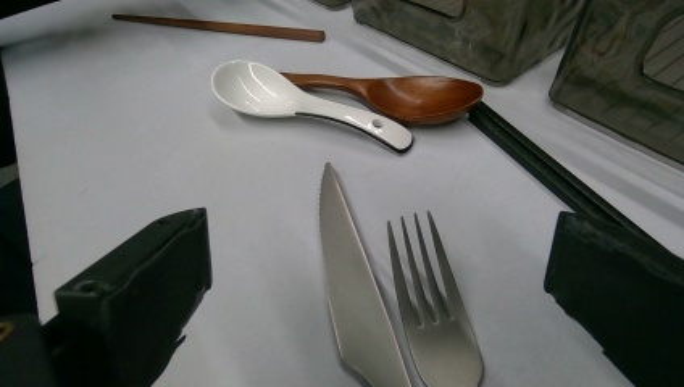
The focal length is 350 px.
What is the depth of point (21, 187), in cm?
21.4
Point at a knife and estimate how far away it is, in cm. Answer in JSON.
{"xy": [367, 342], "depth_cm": 12.6}
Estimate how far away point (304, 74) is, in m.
0.232
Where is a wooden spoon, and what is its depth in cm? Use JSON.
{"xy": [417, 100], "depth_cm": 19.4}
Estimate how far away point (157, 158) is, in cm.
21.3
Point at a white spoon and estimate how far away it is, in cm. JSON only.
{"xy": [252, 87], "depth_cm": 22.7}
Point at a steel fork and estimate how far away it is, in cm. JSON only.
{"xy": [442, 342], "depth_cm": 12.4}
